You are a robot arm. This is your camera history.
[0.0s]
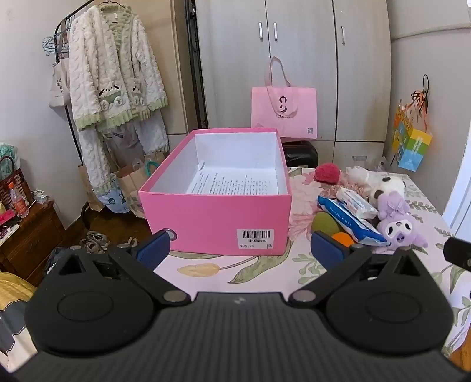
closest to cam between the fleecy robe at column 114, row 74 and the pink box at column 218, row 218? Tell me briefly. The pink box is nearer.
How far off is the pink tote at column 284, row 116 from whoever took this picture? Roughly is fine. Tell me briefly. Roughly 990 millimeters from the viewpoint.
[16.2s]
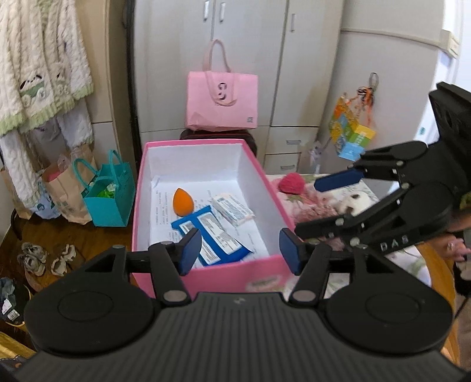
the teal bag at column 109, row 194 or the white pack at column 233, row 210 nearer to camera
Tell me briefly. That would be the white pack.
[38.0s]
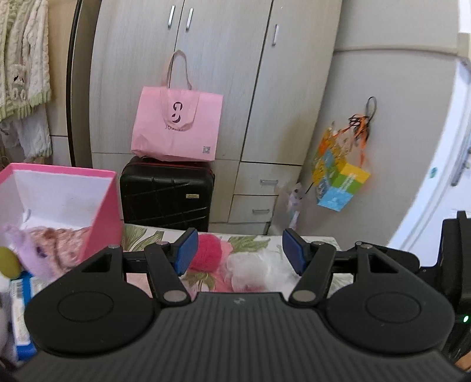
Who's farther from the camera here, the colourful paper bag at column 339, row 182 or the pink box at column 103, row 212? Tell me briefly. That would be the colourful paper bag.
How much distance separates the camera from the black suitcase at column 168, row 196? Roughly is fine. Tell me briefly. That's 770 millimeters.
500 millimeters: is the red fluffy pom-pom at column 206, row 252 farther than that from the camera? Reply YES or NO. NO
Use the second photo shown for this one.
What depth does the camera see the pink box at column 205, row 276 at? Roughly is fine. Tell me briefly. Roughly 226 millimeters from the viewpoint.
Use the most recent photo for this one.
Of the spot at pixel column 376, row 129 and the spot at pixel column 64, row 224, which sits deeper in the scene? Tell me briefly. The spot at pixel column 376, row 129 is further.
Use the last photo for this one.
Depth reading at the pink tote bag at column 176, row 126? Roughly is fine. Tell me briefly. About 761 millimeters.
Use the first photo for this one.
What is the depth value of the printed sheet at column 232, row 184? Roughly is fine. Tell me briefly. The printed sheet at column 232, row 184 sits about 503 millimeters away.
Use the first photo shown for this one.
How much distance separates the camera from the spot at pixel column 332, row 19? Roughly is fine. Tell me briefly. Around 815 millimeters.
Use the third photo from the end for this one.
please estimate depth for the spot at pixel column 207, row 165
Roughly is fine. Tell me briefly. I'd say 566 millimeters.
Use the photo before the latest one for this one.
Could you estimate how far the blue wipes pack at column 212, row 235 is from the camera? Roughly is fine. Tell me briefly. It's 363 millimeters away.
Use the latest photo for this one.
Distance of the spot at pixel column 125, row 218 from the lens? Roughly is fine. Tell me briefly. Approximately 781 millimeters.
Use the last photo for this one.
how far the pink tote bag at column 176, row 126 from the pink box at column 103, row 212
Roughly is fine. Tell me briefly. The distance is about 604 millimeters.
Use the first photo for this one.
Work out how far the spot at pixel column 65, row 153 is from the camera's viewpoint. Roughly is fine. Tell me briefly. Estimated at 1160 millimeters.
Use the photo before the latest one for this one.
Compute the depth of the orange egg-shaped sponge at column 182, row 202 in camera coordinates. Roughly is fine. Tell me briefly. I'd say 388 millimeters.
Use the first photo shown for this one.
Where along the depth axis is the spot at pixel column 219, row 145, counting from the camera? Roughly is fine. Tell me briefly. Somewhere near 535 millimeters.
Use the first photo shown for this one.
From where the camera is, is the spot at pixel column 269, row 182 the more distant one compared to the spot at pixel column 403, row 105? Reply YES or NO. NO
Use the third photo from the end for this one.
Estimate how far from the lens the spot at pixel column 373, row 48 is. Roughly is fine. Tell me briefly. About 852 millimeters from the camera.
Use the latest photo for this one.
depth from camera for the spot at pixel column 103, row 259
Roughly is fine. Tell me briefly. That's 80 millimeters.
